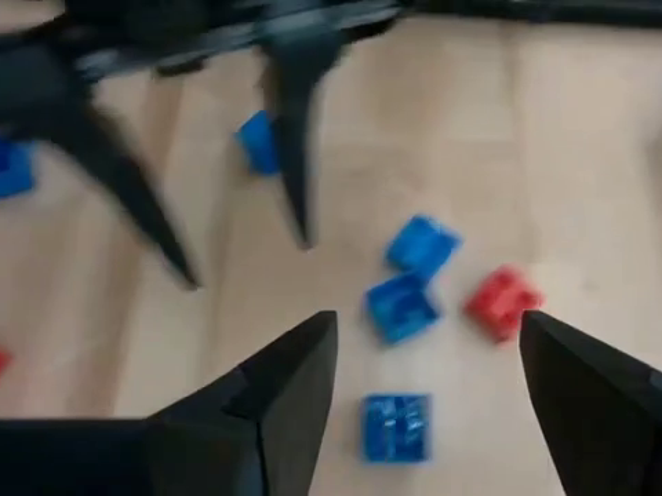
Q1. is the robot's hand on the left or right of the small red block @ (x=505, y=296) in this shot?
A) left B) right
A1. A) left

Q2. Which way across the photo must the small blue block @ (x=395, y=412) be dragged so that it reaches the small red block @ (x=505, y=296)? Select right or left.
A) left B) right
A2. B) right

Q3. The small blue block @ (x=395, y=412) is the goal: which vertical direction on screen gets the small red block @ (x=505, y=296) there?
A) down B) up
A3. A) down

